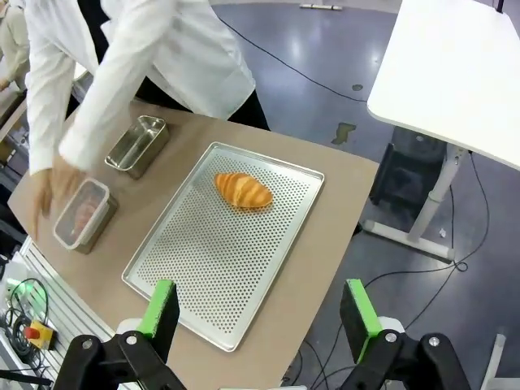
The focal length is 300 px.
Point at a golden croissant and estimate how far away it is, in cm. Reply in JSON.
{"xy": [242, 191], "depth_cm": 60.2}
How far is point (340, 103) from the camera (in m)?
1.96
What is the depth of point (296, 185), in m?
0.63
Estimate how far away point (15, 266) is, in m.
0.79
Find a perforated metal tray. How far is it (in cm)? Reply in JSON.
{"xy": [212, 260], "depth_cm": 58.5}
